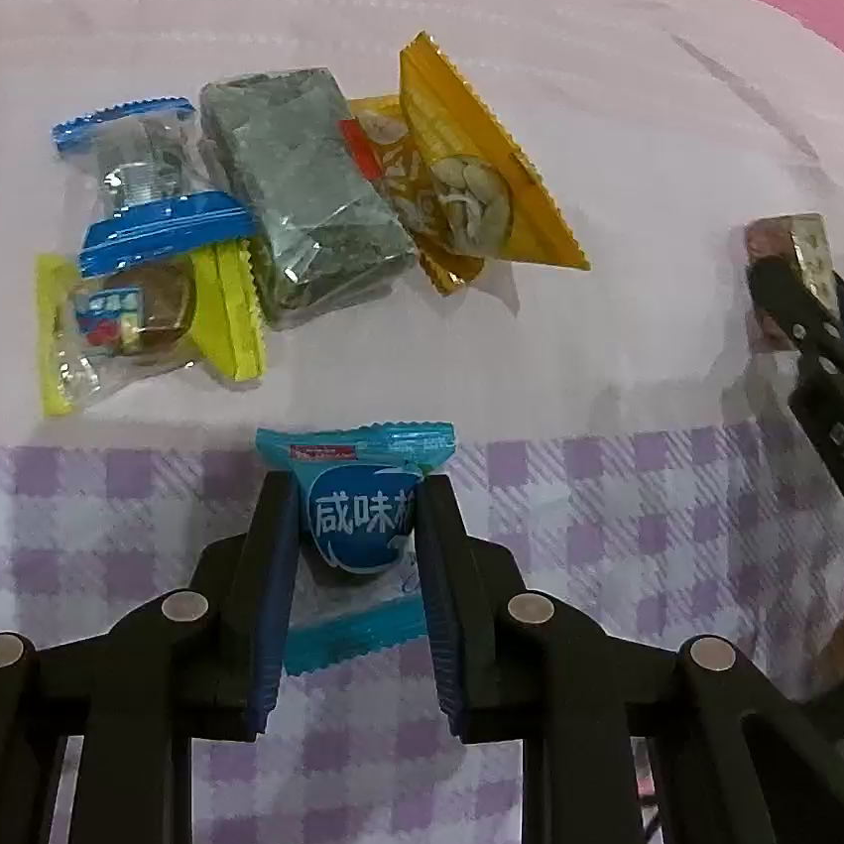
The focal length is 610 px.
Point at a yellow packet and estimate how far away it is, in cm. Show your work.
Pixel: (497, 207)
Opposite edges: (400, 54), (521, 261)
Size in pixels = sqrt((521 - 400)^2 + (261 - 54)^2) = 240 px
Actual size ≈ 5.8 cm
Depth = focal length * actual size / size in pixels = 610 * 5.8 / 240 = 14.7 cm
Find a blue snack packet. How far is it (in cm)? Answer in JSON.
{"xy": [359, 476], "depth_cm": 12.4}
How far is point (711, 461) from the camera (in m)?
0.178
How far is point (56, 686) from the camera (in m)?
0.063
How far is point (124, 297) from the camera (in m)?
0.131
